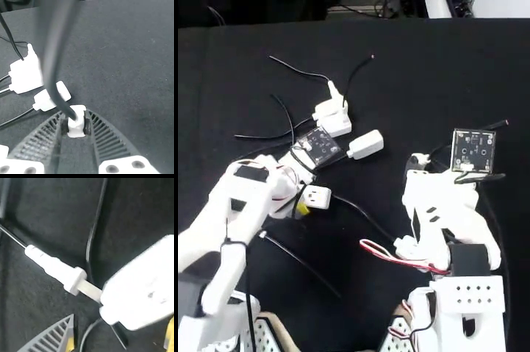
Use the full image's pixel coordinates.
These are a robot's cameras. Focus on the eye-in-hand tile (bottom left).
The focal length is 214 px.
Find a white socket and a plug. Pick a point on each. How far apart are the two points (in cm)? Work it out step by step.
White socket: at (158, 289), depth ≈ 10.0 cm
Plug: at (66, 272), depth ≈ 12.0 cm
Offset in the image plane ≈ 4.6 cm
Depth offset = 12.0 − 10.0 = 2.0 cm
Total distance = √(offset in the image plane² + depth offset²) = √(4.6² + 2.0²) = 5.0 cm
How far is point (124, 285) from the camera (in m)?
0.109
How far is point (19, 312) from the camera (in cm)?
15.3
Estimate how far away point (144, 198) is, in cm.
12.4
